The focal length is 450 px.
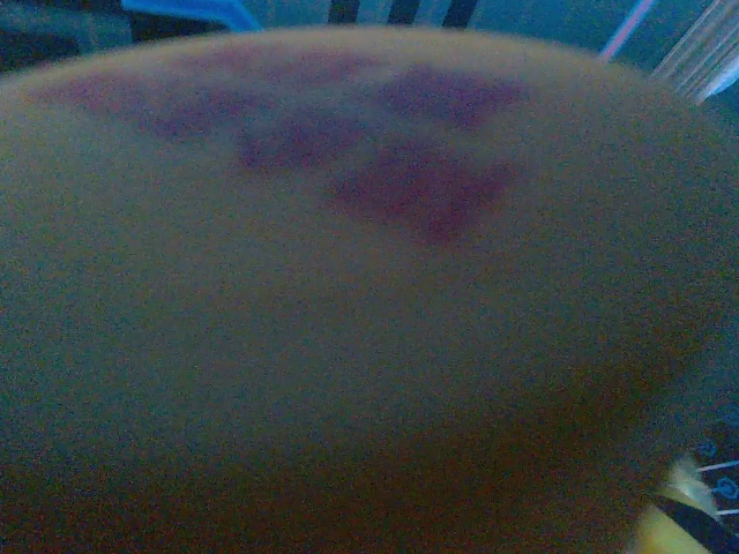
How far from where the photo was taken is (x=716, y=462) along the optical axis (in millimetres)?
406

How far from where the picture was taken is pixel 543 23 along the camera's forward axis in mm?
350

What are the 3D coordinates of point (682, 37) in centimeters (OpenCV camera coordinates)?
(26.5, -20.8, 38.0)

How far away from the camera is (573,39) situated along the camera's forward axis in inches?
14.46

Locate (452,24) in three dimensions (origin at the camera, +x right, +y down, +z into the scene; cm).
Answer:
(6.1, -19.3, 33.7)

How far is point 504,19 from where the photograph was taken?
340mm

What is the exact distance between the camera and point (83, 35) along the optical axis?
0.953 ft

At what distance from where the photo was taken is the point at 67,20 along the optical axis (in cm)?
28.1

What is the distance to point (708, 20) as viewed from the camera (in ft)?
1.195

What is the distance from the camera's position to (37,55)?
29.6cm

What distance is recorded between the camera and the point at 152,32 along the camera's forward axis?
299 mm
